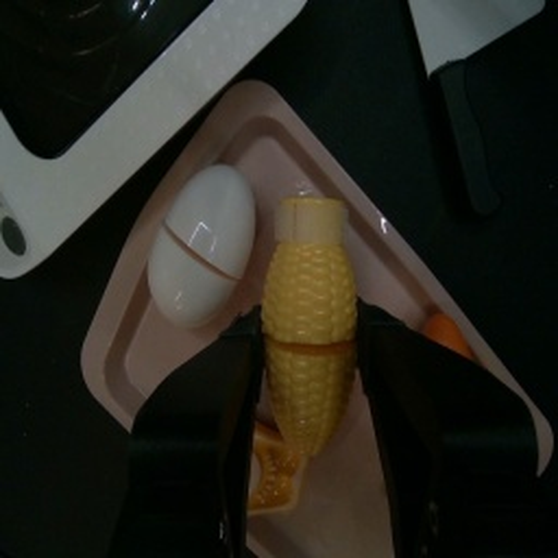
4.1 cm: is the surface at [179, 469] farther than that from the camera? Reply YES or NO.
YES
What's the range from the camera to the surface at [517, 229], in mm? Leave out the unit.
173
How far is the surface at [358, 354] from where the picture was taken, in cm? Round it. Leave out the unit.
13
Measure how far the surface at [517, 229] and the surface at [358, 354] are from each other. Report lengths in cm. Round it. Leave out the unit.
11
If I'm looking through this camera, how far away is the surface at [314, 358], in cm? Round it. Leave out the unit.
12
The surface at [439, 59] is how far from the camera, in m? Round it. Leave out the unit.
0.16
